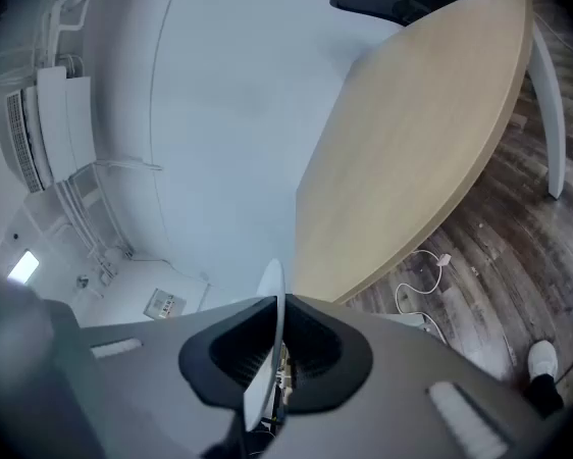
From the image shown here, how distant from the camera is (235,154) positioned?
3.475ft

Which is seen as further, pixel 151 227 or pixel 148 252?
pixel 148 252

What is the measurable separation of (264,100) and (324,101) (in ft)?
1.29

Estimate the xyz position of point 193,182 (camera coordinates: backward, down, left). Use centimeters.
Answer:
(-121.7, -42.1, 83.7)

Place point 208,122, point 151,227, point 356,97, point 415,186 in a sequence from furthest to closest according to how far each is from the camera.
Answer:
point 151,227 > point 208,122 > point 356,97 > point 415,186

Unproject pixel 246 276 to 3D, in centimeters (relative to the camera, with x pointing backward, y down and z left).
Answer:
(-212.6, 68.3, 57.4)

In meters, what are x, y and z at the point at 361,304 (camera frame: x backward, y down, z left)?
(-1.139, 0.620, -0.616)

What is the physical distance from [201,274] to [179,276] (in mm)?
566

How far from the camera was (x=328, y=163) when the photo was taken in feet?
2.23

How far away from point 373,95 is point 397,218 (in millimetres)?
468

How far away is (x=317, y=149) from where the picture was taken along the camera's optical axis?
0.93 meters

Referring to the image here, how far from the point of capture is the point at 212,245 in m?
1.74

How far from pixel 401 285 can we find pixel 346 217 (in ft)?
2.70

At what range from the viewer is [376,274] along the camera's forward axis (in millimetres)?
281

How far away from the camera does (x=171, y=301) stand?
2107 mm

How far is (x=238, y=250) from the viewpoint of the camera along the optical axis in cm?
176.3

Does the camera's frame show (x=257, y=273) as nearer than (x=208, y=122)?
No

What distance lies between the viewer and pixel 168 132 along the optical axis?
3.037ft

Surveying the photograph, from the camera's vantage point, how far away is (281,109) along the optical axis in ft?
2.79

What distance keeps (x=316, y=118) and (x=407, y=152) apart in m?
0.86

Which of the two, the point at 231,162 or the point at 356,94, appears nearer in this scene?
the point at 356,94

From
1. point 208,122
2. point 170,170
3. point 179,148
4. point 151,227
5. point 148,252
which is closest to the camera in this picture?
point 208,122

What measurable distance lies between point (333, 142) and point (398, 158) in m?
0.49
